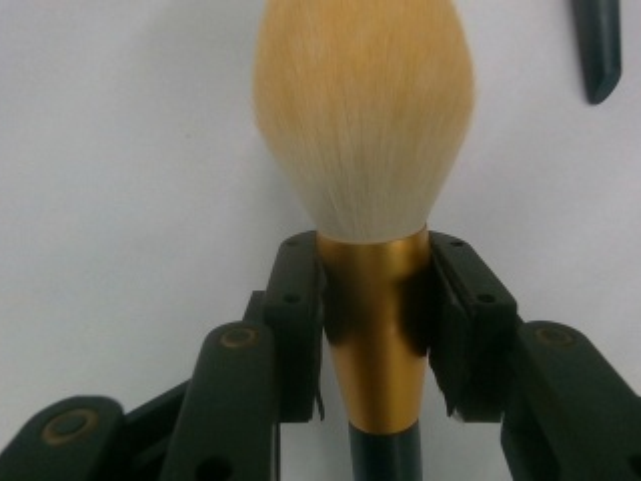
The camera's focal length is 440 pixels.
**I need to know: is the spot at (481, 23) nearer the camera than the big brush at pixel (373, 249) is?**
no

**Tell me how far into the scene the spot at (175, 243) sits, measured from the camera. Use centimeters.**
12.4 cm

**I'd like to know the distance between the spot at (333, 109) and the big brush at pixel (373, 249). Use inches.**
0.9 in

